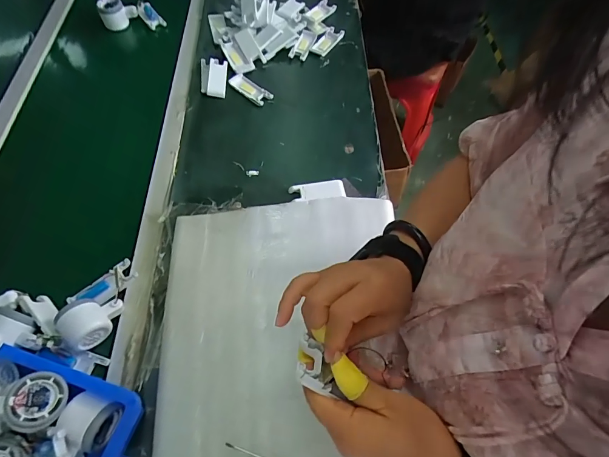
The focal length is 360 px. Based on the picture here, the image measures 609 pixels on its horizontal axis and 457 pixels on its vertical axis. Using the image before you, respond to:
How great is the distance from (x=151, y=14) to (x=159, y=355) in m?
0.821

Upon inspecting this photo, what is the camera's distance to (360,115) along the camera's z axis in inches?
30.47

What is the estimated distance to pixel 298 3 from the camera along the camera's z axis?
892 millimetres

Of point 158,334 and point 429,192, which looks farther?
point 158,334

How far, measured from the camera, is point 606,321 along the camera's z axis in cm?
18.3

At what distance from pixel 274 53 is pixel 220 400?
72.2cm

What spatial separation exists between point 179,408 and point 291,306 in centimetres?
29.3

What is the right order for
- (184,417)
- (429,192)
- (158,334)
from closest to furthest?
(429,192), (184,417), (158,334)

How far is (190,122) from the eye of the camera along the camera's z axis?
2.451ft

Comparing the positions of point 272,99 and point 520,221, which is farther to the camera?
point 272,99

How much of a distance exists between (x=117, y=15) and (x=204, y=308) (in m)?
0.762

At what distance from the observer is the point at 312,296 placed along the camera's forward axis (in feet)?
0.954

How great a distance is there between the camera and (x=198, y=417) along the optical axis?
0.480m

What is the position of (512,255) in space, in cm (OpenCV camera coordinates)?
(15.0, 2.0, 25.6)

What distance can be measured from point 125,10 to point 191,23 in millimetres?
155

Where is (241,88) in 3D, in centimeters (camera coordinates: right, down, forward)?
(-13.7, -30.5, 78.3)

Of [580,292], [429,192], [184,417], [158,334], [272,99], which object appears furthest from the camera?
[272,99]

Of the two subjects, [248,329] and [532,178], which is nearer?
[532,178]

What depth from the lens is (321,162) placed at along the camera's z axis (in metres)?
0.780

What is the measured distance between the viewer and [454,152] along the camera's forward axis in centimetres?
164.2

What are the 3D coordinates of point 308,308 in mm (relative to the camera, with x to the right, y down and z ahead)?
(3, 64, 286)

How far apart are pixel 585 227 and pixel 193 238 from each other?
1.730ft

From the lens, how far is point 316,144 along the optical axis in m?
0.776
